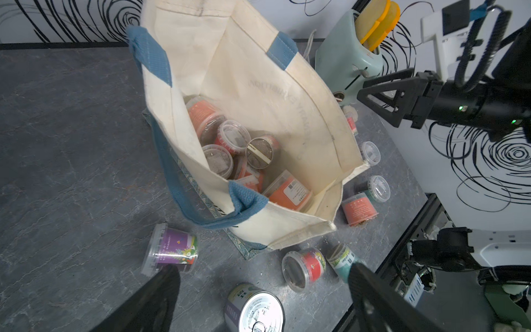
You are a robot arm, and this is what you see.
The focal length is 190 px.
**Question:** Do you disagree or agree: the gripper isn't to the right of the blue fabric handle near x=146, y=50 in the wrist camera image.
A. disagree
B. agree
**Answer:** A.

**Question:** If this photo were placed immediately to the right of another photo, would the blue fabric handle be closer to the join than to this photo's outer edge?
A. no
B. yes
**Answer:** B.

